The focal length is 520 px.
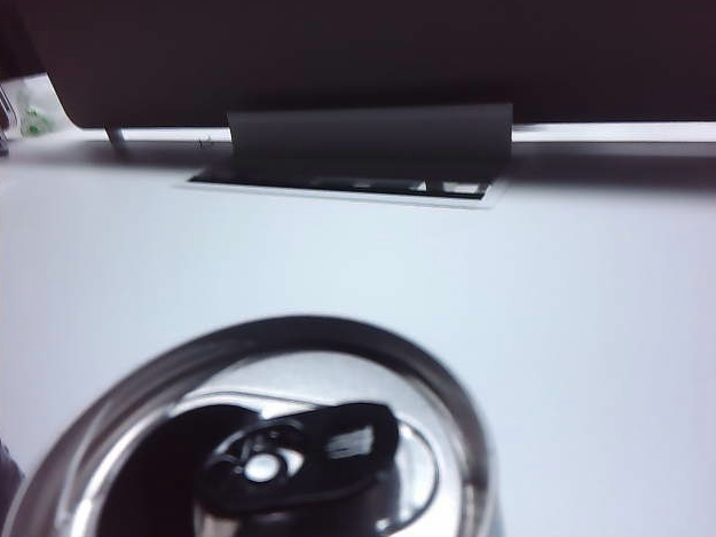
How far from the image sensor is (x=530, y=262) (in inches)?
13.71

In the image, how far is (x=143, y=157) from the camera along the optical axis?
768 millimetres

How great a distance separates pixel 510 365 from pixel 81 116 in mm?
850

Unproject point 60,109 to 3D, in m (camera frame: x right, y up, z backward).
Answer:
(-0.596, 0.319, -1.055)

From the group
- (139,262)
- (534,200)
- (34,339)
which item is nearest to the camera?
(34,339)

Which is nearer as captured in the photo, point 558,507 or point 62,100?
point 558,507

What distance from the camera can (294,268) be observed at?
1.315 ft

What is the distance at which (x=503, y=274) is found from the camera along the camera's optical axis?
1.121 feet

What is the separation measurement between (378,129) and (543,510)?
1.432 feet

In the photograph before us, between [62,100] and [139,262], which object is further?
[62,100]

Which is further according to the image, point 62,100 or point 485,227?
point 62,100

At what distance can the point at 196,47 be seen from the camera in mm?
659

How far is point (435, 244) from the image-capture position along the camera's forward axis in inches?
15.49

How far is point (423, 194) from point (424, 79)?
0.463ft

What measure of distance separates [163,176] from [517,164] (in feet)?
1.431

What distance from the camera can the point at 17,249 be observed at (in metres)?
0.537

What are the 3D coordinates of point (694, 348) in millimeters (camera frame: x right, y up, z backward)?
(166, -40, -256)

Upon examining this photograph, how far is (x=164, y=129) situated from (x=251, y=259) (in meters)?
0.460

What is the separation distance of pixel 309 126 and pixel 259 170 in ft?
0.260

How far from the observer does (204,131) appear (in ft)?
2.500

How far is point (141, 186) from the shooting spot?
2.138ft

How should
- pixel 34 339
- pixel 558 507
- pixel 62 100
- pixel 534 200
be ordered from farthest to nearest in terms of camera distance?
pixel 62 100 > pixel 534 200 > pixel 34 339 > pixel 558 507

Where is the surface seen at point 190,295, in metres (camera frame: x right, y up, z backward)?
(-0.125, -0.021, -0.392)
